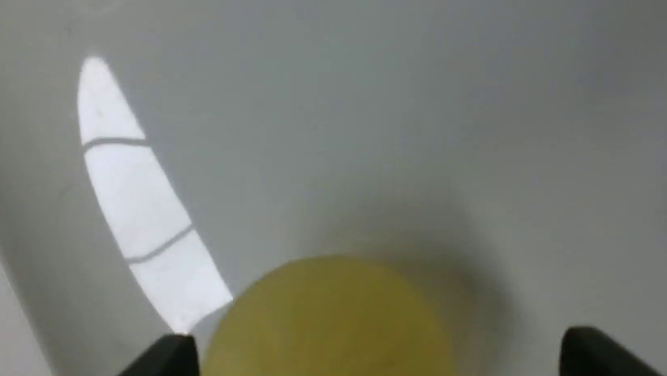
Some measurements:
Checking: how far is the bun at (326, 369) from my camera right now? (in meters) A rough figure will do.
Roughly 0.15 meters from the viewpoint.

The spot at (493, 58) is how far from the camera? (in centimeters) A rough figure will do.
Roughly 17 centimeters.

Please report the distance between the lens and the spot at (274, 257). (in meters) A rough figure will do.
It's roughly 0.19 meters from the lens.

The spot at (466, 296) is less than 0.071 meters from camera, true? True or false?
false

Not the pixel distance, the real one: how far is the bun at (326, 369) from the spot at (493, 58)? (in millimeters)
approx 79 millimeters

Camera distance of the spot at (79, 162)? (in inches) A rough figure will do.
Looks like 8 inches.

